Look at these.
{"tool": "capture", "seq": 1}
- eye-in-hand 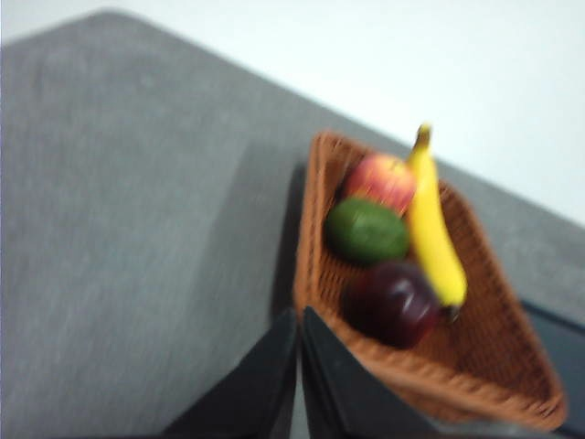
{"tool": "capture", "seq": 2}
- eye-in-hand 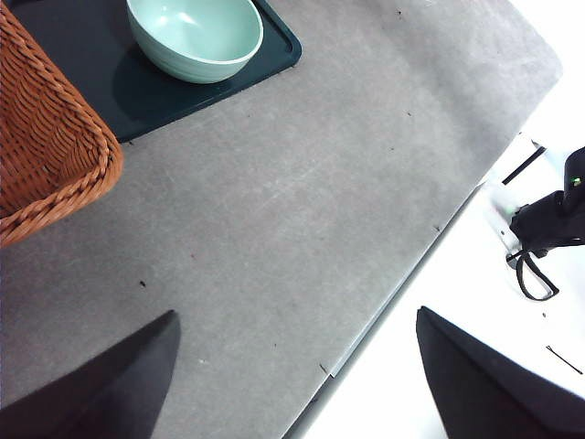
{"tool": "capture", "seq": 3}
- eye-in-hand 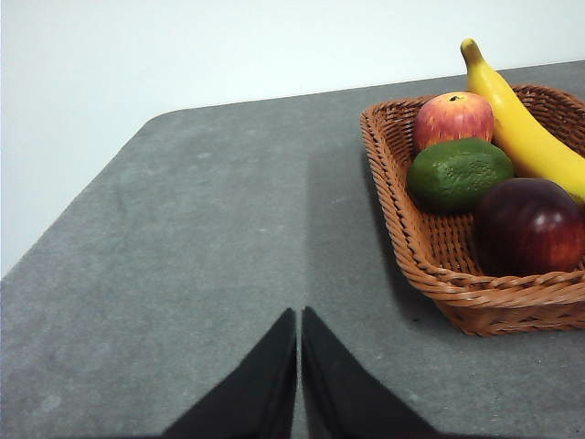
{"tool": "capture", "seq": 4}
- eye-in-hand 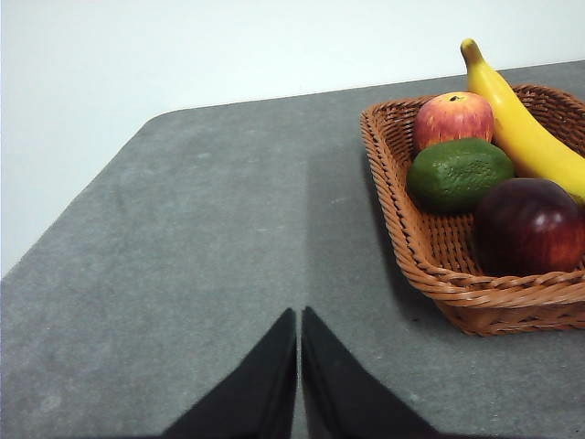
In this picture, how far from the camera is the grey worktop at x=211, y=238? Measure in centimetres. 37.2 centimetres
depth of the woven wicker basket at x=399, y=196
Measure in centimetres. 27.6 centimetres
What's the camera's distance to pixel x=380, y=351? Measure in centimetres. 24.8 centimetres
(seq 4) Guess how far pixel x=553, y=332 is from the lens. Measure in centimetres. 24.5 centimetres
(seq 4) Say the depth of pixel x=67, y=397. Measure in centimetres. 24.9 centimetres
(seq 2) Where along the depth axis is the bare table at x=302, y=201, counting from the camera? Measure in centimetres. 40.3 centimetres
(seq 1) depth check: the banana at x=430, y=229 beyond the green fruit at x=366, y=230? Yep
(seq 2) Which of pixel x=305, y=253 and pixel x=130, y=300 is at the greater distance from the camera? Pixel x=305, y=253
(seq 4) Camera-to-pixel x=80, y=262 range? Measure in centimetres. 36.6 centimetres
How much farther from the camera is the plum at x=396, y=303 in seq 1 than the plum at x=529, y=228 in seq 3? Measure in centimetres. 4.3 centimetres
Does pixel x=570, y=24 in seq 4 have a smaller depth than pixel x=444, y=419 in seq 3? Nope
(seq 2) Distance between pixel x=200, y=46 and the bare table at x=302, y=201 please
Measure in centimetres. 18.9 centimetres
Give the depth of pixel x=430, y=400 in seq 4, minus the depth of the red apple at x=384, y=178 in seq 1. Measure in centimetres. -17.6 centimetres
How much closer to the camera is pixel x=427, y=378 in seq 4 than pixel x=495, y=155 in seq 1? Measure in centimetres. 54.3 centimetres
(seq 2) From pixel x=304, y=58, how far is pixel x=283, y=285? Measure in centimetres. 28.5 centimetres
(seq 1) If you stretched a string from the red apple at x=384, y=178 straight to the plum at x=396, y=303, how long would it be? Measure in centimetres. 15.1 centimetres
